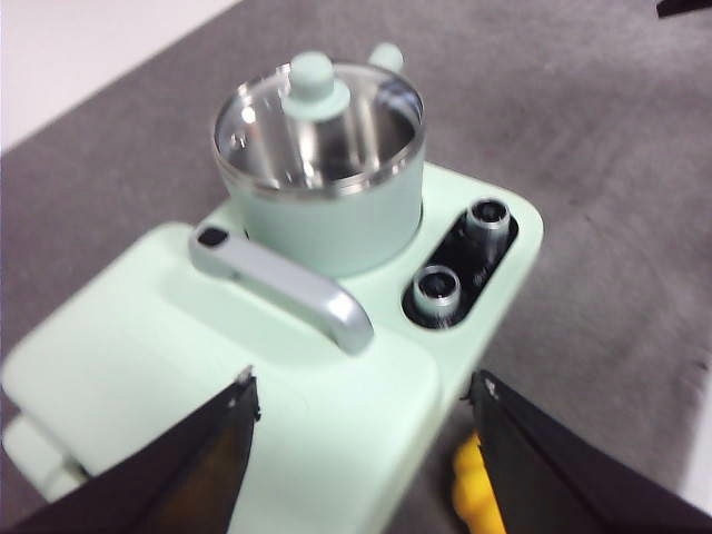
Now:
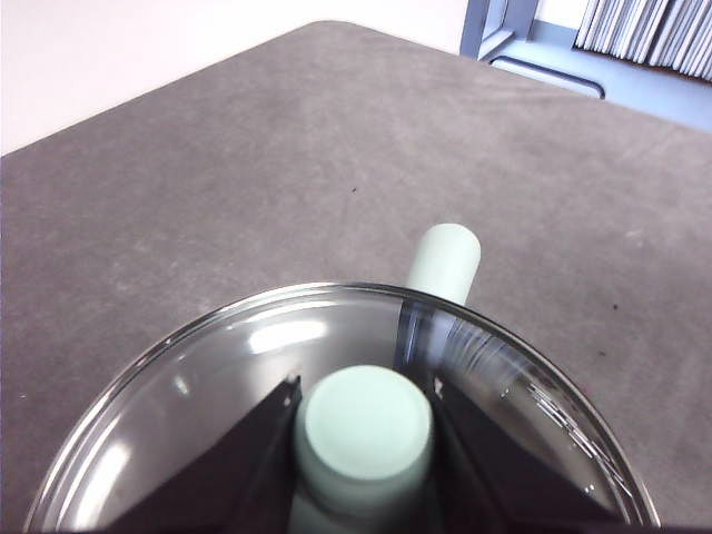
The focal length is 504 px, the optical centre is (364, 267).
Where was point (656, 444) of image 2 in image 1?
[527, 173]
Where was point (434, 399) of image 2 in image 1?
on the gripper
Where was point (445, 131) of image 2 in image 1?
[423, 14]
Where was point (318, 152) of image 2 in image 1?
[330, 41]
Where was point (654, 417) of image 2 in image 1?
[530, 162]
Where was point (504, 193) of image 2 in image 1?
[461, 51]
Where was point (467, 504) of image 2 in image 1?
on the gripper
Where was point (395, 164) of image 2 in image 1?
[384, 41]
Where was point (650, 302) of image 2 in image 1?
[548, 104]
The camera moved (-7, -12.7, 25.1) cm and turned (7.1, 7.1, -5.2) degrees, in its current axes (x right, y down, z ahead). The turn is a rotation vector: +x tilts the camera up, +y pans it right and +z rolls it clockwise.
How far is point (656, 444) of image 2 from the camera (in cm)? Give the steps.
In image 1: (527, 173)
Lens distortion: small
Without the rotation = (527, 173) rotated by (-7.1, -7.1, 5.2) degrees = (463, 250)
Parallax in y = 250 − 444 = -194 px
Pixels from centre = 250 − 267 = -17 px
Depth = (focal length × move down − pixels from centre × move ahead) ÷ parallax = (504 × (-12.7) − (-17) × 25.1) ÷ (-194) = (-6400.8 − (-426.7)) ÷ (-194) = -5974.1 ÷ (-194) = 30.8 cm
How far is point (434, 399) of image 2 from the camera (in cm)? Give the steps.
In image 1: it moves with the camera, so can't triangulate
Depth ≈ 10.3 cm
